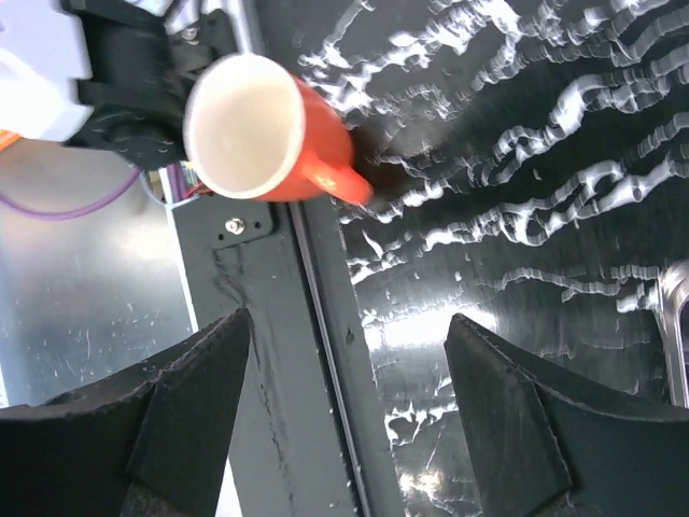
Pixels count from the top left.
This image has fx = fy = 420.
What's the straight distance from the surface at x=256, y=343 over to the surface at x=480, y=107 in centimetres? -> ~26.2cm
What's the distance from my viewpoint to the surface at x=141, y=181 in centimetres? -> ~41.5cm
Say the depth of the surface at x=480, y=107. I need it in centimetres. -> ~29.0cm
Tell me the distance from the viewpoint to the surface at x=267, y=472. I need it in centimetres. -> ~37.7cm
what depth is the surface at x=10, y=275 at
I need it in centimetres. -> ~51.1cm
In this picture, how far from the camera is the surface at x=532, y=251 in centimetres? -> ~28.3cm
